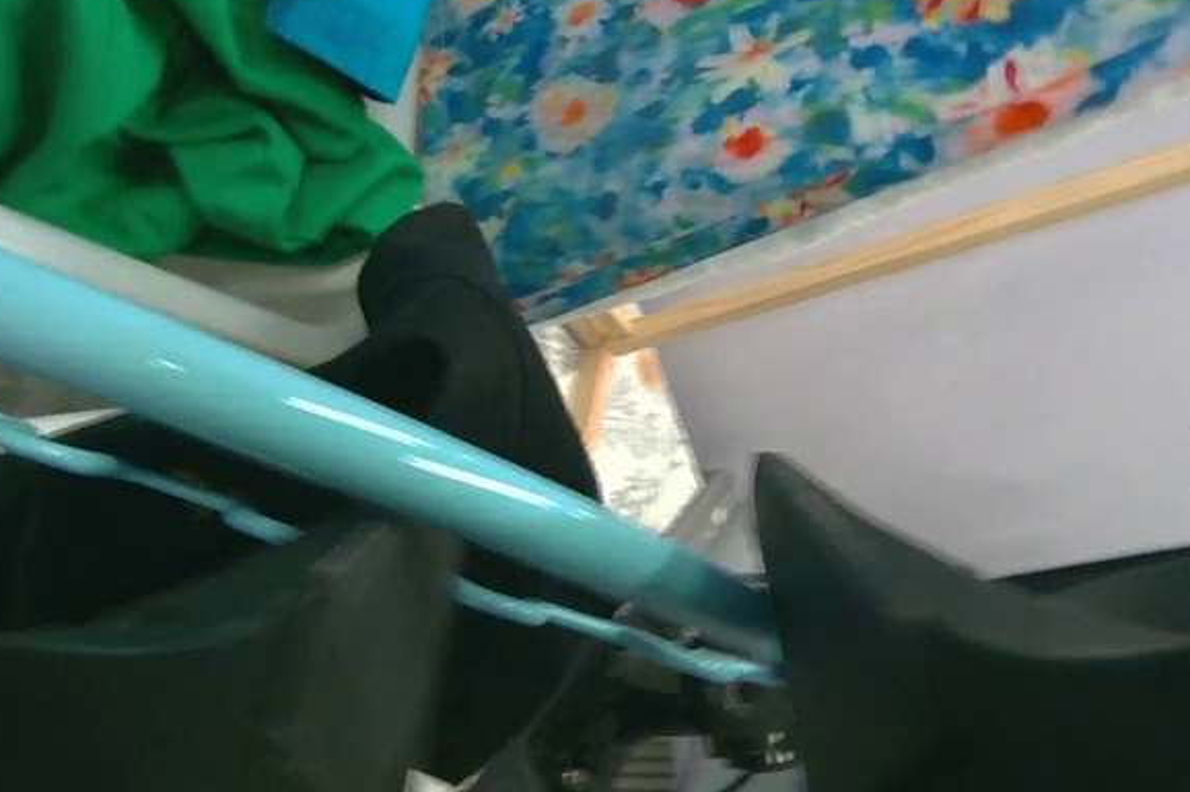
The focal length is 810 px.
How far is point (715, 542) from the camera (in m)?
0.738
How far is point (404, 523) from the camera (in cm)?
10.9
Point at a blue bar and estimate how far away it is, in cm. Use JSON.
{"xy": [40, 321], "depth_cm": 8.9}
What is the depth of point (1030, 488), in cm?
68.8
